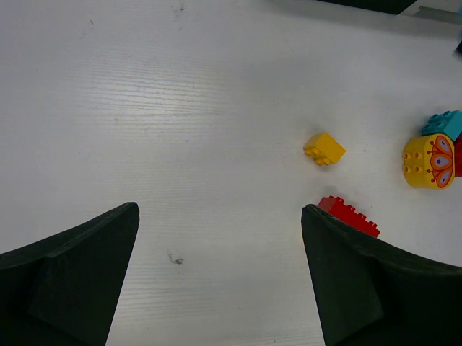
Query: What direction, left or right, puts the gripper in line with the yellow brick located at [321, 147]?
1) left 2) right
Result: 2
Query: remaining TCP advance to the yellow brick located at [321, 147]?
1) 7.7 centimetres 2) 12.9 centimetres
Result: 2
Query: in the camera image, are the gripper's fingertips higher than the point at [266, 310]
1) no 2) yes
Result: 2
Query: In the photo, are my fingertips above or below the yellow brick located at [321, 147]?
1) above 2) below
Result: 2
